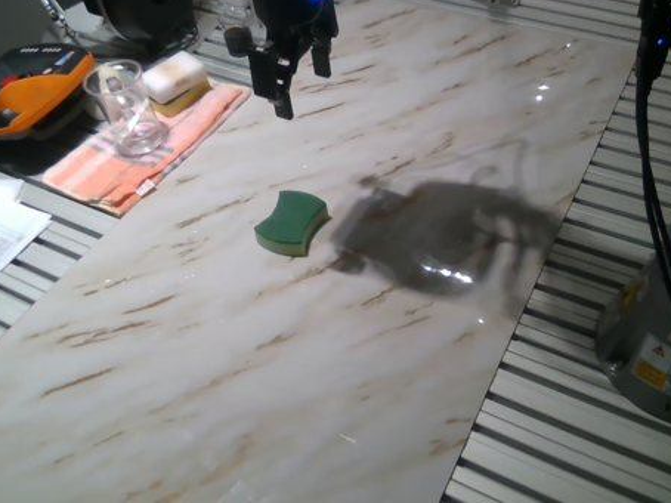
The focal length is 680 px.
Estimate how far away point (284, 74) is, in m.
0.763
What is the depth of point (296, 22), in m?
0.725
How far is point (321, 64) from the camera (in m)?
0.849
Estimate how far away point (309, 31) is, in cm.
77.2
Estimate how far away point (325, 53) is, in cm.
83.3
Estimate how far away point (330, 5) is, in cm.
80.3
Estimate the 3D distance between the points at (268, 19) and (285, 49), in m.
0.038
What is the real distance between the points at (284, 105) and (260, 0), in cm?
12.3
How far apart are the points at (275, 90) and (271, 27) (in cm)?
6.7
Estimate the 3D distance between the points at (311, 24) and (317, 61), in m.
0.084
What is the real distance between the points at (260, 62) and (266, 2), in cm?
6.2
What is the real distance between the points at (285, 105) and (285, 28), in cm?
9.1
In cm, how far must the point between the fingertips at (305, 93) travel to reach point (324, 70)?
4.4
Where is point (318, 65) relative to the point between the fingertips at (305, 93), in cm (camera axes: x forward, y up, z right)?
1.7, 3.9, 1.4
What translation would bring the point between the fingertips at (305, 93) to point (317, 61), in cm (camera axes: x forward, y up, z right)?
1.3, 4.3, 1.3
